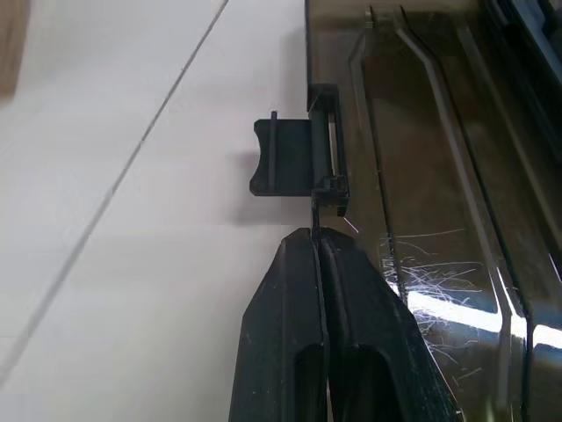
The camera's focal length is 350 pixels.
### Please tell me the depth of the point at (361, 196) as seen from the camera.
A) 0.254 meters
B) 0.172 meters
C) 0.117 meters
C

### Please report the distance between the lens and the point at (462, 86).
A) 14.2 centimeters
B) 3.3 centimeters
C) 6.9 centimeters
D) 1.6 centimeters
A

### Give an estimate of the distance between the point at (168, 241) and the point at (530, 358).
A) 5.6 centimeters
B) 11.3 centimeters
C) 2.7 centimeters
B

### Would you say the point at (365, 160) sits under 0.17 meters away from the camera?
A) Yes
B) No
A

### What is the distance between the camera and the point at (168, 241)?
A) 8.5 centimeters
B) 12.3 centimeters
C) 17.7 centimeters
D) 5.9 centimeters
B

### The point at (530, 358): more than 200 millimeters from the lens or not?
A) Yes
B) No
B

